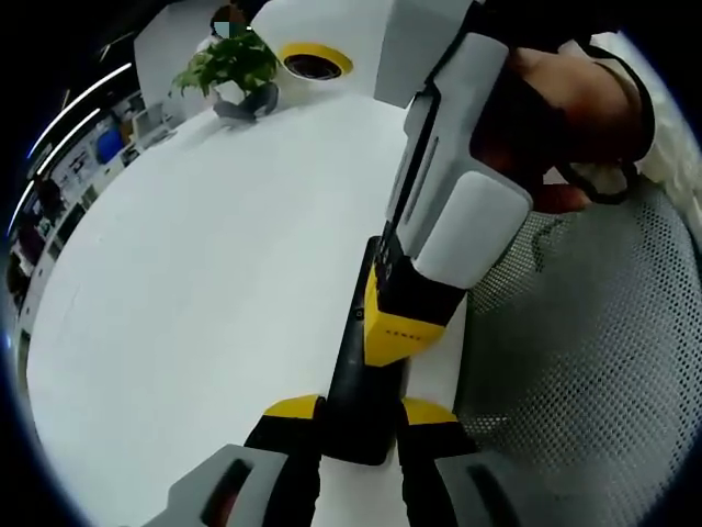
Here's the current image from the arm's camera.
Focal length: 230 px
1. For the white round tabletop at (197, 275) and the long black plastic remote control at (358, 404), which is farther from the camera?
white round tabletop
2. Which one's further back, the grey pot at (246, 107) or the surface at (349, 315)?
grey pot at (246, 107)
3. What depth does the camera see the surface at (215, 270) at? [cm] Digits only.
17.8
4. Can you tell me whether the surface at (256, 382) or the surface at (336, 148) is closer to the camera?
surface at (256, 382)
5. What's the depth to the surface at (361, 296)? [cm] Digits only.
14.9
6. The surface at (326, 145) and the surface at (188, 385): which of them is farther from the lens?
surface at (326, 145)
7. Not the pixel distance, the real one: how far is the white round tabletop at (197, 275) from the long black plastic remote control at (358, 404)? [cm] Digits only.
17.8
